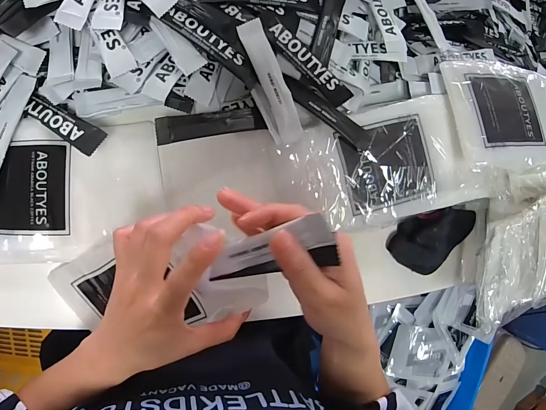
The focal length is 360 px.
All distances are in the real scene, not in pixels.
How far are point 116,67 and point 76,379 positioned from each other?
10.26 inches

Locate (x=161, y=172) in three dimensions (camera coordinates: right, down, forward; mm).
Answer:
(-105, -31, 324)

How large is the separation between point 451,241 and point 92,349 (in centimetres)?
42.2

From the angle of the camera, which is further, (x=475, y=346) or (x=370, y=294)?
(x=475, y=346)

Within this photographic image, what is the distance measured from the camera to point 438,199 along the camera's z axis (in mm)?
363

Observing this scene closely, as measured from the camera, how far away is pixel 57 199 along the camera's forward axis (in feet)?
0.880

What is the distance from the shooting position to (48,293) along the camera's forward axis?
0.286 metres

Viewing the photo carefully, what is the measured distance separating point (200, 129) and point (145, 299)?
0.524 feet

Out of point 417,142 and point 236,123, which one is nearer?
point 236,123

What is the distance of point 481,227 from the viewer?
0.419 m

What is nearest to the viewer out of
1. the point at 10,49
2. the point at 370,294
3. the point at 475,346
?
the point at 10,49

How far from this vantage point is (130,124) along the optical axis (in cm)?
30.3

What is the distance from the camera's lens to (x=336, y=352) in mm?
284

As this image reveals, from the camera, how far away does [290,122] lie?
1.079 ft

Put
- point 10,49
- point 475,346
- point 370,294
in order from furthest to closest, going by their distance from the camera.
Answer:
point 475,346 > point 370,294 > point 10,49

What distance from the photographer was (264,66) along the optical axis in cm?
29.8

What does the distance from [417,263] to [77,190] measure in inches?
15.01

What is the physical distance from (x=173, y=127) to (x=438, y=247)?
12.97 inches

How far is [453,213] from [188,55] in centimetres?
35.0

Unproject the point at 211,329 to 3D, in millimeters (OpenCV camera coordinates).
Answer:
(-44, 94, 253)

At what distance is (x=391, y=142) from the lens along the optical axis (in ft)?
1.156

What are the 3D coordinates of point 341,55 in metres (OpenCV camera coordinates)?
(0.074, -0.148, 0.331)
